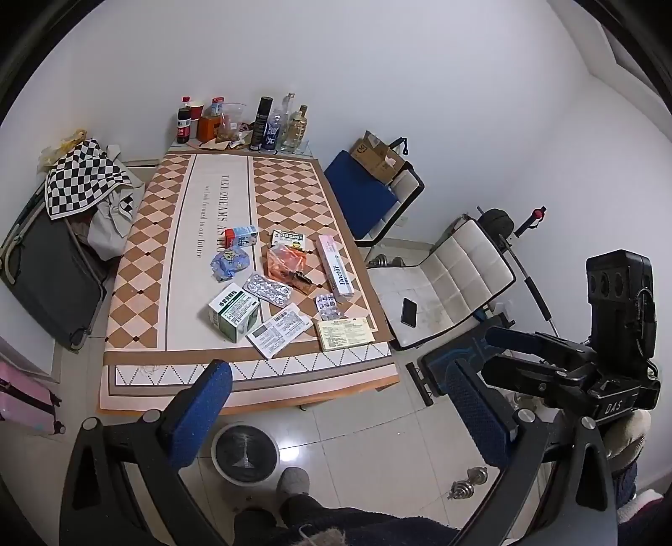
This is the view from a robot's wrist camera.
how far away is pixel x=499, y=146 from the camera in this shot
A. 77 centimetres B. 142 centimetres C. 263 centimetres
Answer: B. 142 centimetres
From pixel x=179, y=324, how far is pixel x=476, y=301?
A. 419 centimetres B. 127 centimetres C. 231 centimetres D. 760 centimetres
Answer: B. 127 centimetres
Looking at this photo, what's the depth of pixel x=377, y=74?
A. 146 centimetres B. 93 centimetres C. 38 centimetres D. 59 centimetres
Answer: B. 93 centimetres
